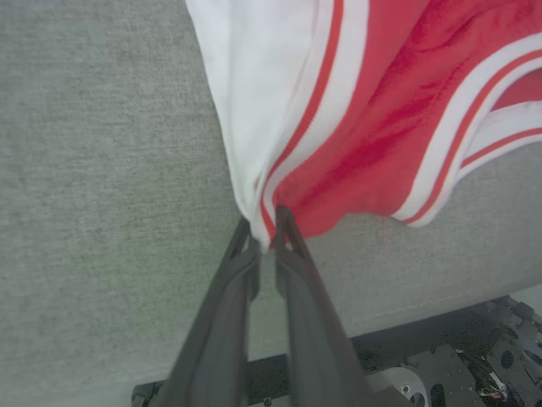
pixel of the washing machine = Not in frame.
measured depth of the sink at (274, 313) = Not in view.
can see the garment = Y.
